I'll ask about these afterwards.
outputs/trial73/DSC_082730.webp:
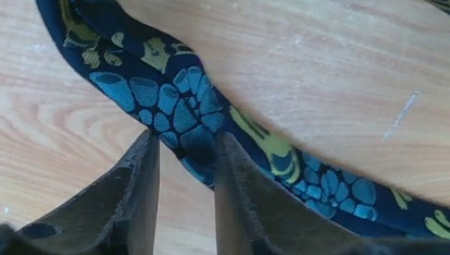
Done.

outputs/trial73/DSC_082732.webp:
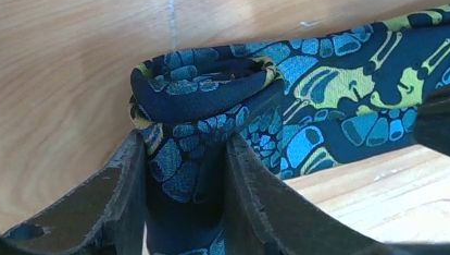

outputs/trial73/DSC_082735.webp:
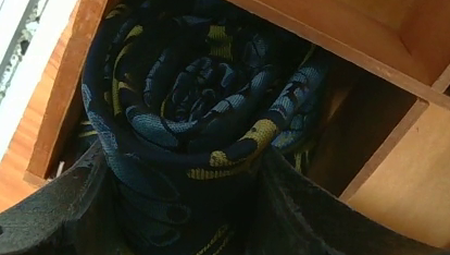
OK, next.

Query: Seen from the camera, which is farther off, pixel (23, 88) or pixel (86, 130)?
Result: Pixel (23, 88)
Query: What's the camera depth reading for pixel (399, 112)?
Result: 12.4 centimetres
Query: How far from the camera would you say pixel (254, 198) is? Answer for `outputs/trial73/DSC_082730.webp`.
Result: 9.4 centimetres
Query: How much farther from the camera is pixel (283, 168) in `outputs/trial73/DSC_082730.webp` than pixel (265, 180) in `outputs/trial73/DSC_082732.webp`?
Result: 7.5 centimetres
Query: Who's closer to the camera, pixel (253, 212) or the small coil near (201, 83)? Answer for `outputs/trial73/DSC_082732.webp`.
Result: Pixel (253, 212)
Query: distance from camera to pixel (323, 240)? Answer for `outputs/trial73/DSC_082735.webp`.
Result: 7.5 centimetres
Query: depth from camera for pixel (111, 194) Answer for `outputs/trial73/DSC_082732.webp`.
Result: 9.4 centimetres
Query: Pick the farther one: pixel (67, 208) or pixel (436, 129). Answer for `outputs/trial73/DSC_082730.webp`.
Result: Pixel (436, 129)
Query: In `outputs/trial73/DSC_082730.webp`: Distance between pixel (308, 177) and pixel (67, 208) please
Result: 11.5 centimetres
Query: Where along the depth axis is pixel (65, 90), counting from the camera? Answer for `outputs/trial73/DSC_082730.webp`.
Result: 17.1 centimetres
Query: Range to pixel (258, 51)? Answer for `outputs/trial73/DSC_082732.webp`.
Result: 17.0 centimetres
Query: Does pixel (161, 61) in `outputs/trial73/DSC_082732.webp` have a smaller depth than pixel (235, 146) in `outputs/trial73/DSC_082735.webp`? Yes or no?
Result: No
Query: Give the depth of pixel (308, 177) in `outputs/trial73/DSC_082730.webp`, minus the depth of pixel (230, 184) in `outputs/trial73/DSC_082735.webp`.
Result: 7.4 centimetres
